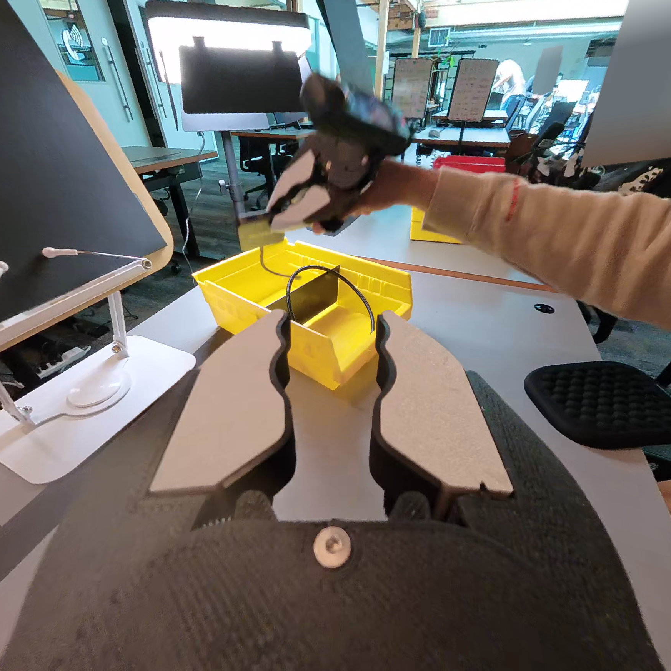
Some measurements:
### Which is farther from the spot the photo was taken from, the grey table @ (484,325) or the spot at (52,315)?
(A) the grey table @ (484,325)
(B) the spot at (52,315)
(A)

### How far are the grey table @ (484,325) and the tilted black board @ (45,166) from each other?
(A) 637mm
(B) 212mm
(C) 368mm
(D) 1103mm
(A)

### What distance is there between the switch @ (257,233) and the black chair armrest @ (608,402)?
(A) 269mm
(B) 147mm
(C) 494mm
(C)

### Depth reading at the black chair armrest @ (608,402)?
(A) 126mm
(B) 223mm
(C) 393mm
(C)

